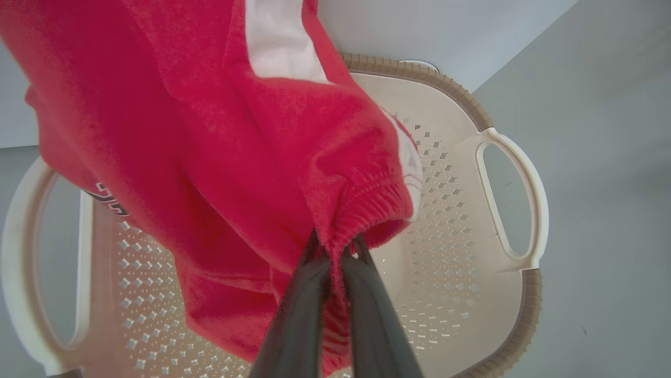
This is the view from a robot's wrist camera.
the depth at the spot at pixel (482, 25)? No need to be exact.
184 millimetres.

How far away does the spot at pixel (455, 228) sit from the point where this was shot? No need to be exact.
232 millimetres.

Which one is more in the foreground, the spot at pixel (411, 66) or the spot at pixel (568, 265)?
The spot at pixel (411, 66).

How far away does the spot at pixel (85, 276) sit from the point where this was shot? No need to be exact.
147 millimetres.

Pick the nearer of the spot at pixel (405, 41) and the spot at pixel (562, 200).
The spot at pixel (405, 41).

